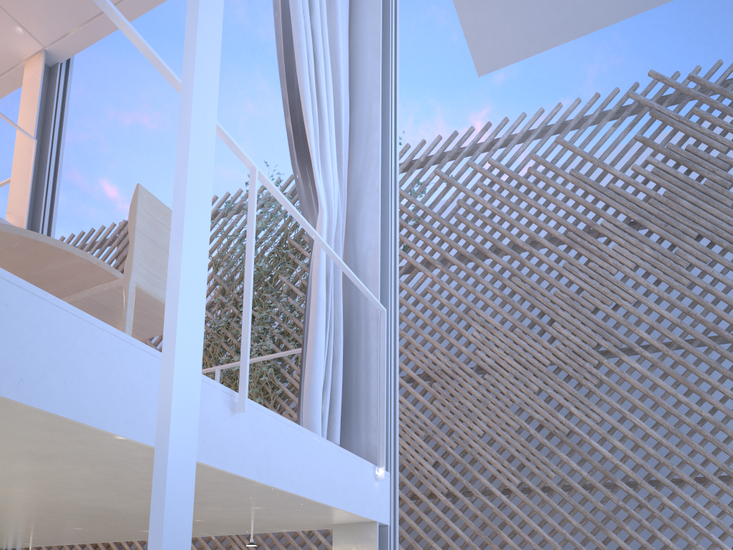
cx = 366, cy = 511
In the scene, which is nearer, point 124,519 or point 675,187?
point 124,519

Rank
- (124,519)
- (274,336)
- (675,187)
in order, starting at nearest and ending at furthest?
(124,519) < (675,187) < (274,336)

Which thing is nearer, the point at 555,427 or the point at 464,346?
the point at 555,427

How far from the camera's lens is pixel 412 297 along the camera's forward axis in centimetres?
526

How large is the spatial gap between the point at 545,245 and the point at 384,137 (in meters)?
1.87

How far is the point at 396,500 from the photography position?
1.86 meters

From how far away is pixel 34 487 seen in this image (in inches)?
50.7

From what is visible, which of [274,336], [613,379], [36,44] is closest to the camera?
[36,44]

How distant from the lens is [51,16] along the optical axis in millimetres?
2790

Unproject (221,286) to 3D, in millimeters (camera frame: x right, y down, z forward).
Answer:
(-1069, -1665, 4344)

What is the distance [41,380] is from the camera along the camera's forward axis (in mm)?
788

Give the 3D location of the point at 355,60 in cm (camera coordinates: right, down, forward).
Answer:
(-4, -156, 203)

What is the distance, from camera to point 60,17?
2793 millimetres

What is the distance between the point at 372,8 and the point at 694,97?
2.41 m

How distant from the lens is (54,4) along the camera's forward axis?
273cm

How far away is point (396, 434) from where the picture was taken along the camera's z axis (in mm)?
1895

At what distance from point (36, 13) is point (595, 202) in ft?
10.1

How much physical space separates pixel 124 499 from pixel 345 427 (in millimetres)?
693

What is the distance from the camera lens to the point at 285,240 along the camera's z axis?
168 inches

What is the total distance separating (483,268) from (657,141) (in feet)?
7.13

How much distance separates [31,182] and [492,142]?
9.21ft

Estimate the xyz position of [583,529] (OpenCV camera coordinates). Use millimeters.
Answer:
(1182, 96, 3216)

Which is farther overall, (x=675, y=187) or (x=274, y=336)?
(x=274, y=336)
